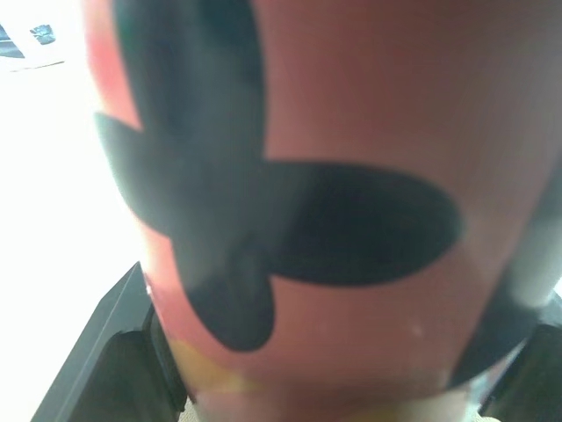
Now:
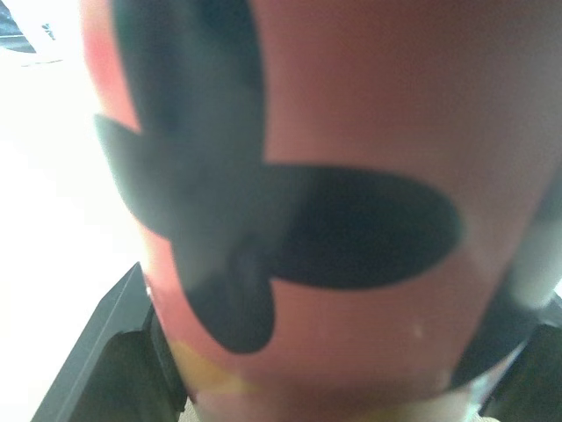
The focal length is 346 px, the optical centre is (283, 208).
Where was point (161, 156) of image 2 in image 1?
[157, 158]
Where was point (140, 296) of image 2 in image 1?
[140, 295]
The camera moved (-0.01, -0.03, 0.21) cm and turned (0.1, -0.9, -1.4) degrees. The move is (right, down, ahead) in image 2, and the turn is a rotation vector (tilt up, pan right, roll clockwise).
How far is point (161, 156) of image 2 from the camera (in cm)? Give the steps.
In image 1: (157, 158)
Lens distortion: small
With the camera's turn undone = (157, 158) rotated by (-0.1, 0.9, 1.4) degrees = (164, 156)
Shift in x = 164 - 161 = 3 px, too small to triangulate
Estimated depth ~ 5.9 cm
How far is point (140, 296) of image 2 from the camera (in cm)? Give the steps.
In image 1: (140, 295)
Lens distortion: small
With the camera's turn undone = (140, 295) rotated by (-0.1, 0.9, 1.4) degrees = (144, 292)
Shift in x = 144 - 140 = 4 px, too small to triangulate
Estimated depth ~ 7.0 cm
